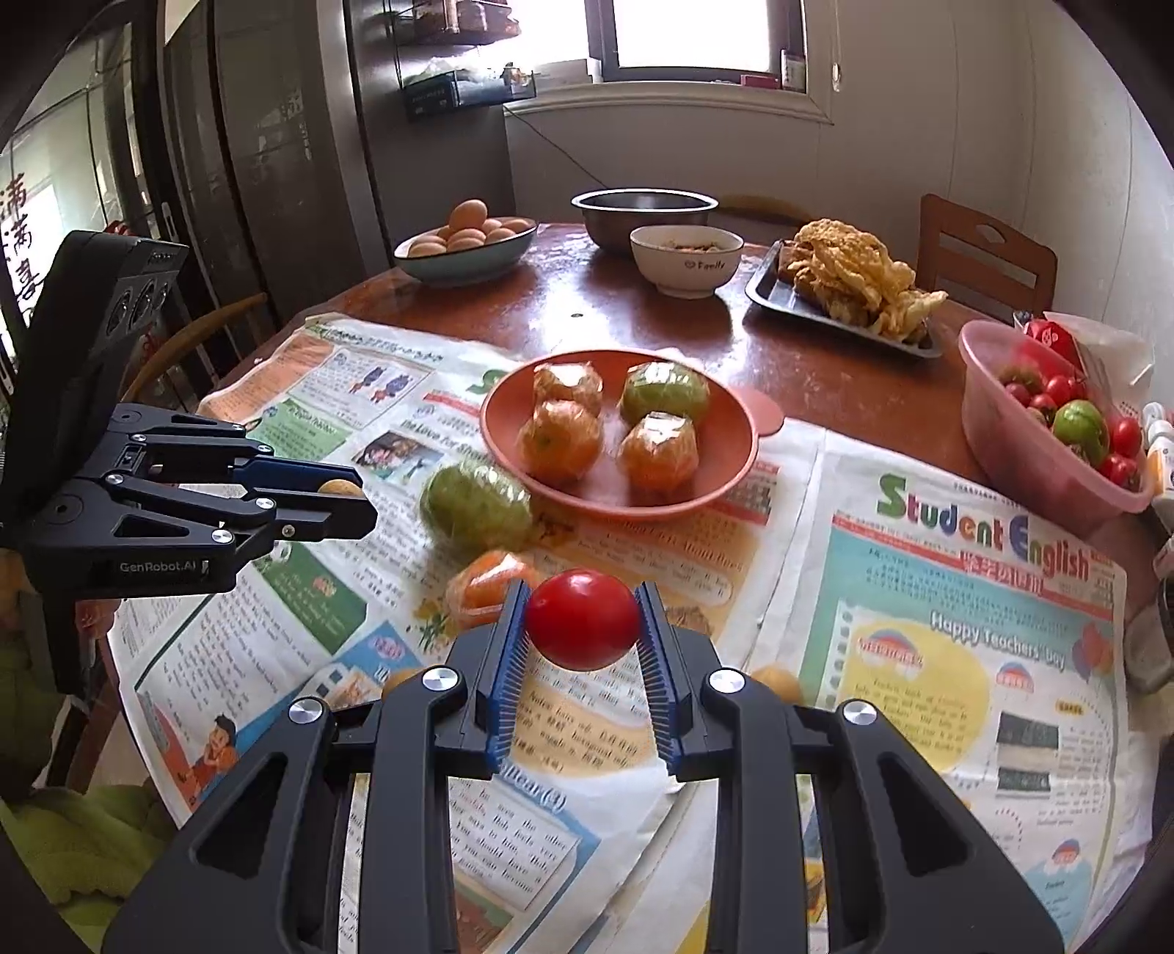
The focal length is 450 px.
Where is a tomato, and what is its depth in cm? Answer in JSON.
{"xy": [584, 621], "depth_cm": 10.3}
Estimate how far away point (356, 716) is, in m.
0.072
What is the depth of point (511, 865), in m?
0.114
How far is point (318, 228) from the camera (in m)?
0.741
